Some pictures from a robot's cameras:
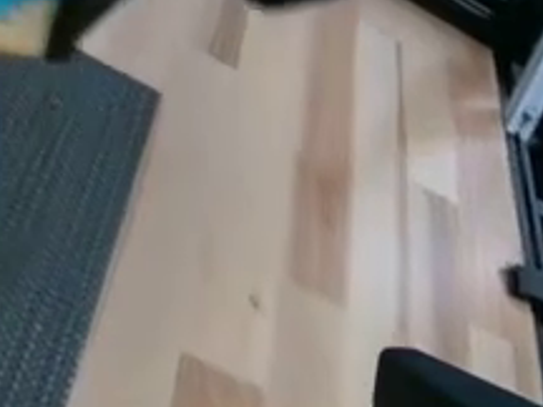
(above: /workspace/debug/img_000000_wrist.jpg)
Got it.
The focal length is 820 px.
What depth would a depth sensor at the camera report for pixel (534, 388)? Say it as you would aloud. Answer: five hundred twenty-eight millimetres
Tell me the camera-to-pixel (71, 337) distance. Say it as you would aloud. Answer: three hundred fifty-three millimetres
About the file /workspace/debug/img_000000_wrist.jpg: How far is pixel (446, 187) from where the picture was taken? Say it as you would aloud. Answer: six hundred twelve millimetres
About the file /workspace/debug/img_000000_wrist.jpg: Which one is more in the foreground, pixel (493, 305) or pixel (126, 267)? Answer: pixel (126, 267)
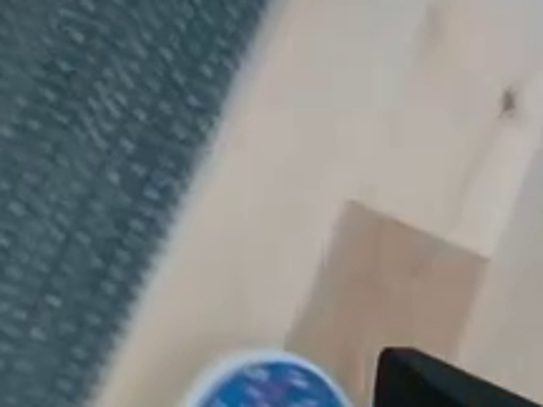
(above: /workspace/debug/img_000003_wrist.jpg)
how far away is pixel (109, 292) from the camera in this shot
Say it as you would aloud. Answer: two hundred thirty-eight millimetres
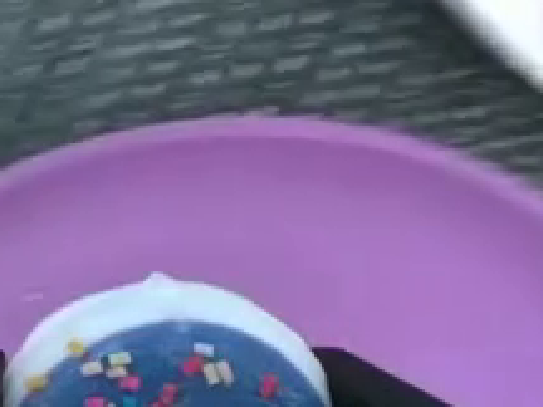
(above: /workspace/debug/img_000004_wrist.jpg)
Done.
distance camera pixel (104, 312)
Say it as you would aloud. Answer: ninety-one millimetres
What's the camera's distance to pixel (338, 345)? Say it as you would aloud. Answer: one hundred fifty-nine millimetres
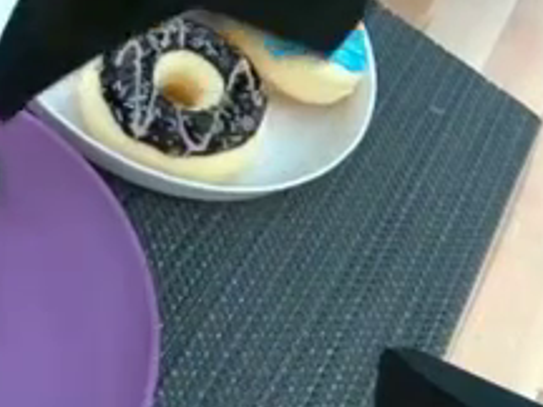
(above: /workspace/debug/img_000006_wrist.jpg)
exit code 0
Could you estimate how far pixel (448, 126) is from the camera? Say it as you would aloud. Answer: four hundred sixty-six millimetres
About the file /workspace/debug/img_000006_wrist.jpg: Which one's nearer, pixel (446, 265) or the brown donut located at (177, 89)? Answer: the brown donut located at (177, 89)
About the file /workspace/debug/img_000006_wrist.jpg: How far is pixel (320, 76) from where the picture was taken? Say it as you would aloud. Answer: three hundred eighty-three millimetres
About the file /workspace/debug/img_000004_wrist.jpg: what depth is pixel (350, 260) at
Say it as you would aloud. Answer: one hundred fifty-four millimetres
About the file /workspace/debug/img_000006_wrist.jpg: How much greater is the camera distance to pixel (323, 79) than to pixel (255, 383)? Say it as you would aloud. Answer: sixty millimetres
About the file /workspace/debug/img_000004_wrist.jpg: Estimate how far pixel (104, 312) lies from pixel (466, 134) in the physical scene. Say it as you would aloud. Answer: one hundred one millimetres
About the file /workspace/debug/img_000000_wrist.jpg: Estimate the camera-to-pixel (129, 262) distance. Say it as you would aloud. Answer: four hundred millimetres
